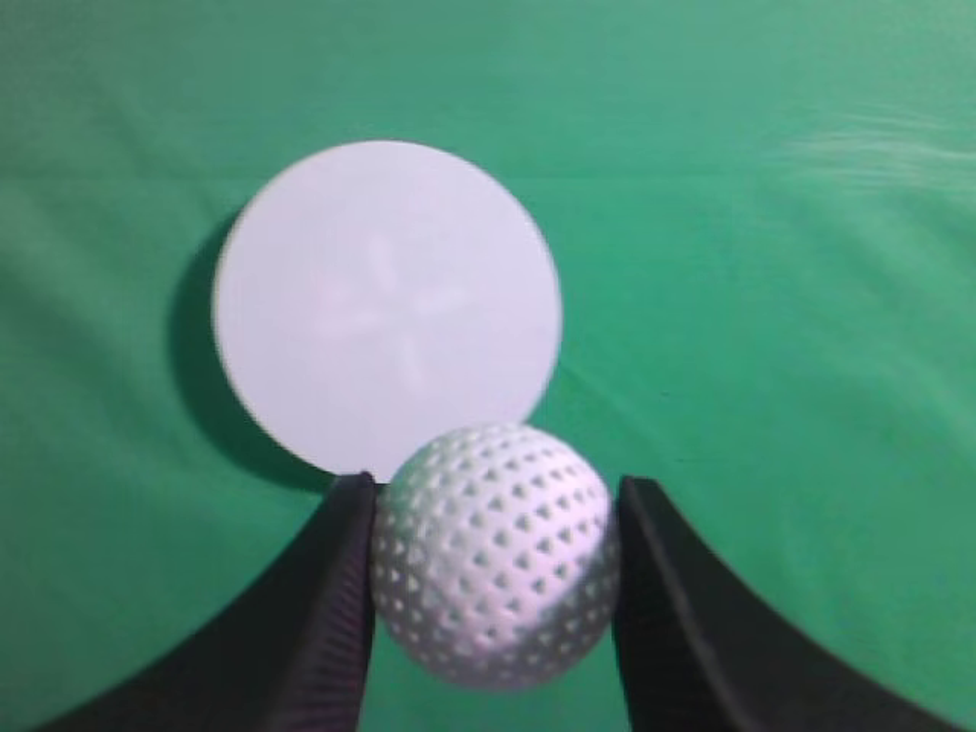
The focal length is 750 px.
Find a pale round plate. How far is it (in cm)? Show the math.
Location: (388, 305)
Edge pixels: (225, 372), (540, 234)
Span in pixels = sqrt((540 - 225)**2 + (372 - 234)**2) = 344 px
True span ~ 11.9 cm
Distance from the camera = focal length * true span / span in pixels = 750 * 11.9 / 344 = 25.9 cm
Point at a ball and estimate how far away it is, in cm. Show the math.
Location: (496, 563)
Edge pixels: (495, 426), (495, 688)
Span in pixels = 688 - 426 = 262 px
True span ~ 3.6 cm
Distance from the camera = focal length * true span / span in pixels = 750 * 3.6 / 262 = 10.3 cm
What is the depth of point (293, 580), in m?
0.086
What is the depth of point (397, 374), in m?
0.263
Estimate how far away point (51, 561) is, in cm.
26.1
